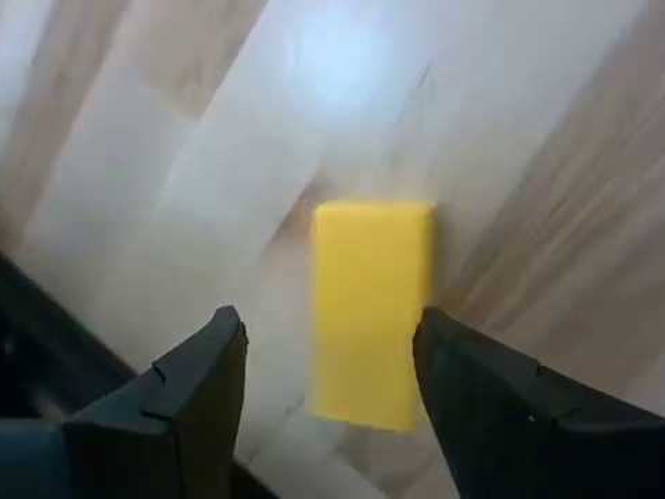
Prompt: What's the offset between my fingertips and the yellow block seen at (373, 234), per axis of my own frame (centimeters)? Return JSON. Count right and up and forward as positive.
Response: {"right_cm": 1.4, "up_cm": 1.7, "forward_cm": 2.3}

